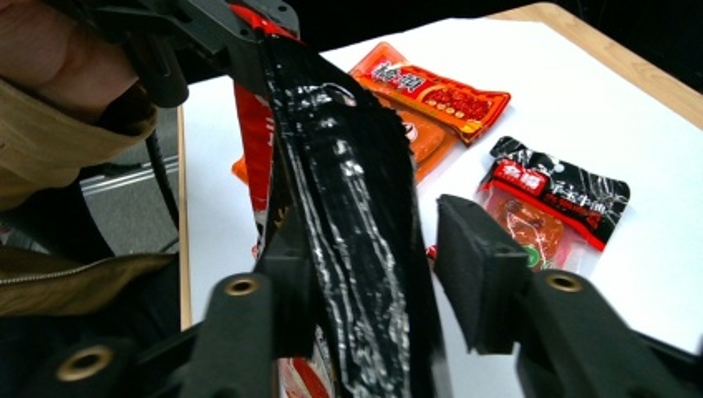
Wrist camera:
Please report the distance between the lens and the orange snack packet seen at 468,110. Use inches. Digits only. 15.4
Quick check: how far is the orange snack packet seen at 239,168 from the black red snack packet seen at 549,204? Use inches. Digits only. 11.5
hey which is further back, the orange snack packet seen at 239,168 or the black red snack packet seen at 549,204 orange snack packet
